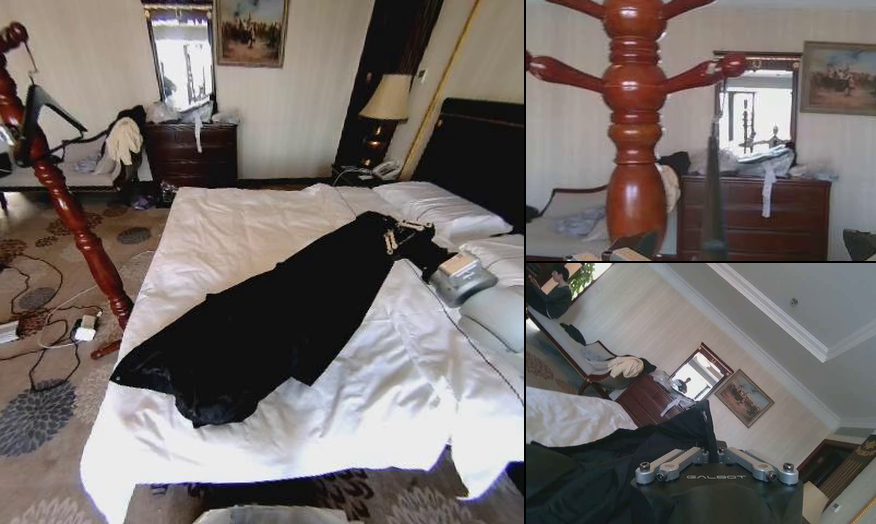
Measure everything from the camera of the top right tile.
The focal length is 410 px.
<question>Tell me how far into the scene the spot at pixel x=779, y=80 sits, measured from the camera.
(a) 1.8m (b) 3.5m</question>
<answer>b</answer>
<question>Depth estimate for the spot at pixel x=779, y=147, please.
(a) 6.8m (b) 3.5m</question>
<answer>b</answer>
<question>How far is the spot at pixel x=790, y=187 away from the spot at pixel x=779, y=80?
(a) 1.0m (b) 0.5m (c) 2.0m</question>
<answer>a</answer>
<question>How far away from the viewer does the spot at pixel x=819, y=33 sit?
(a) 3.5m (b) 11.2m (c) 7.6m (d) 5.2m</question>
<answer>a</answer>
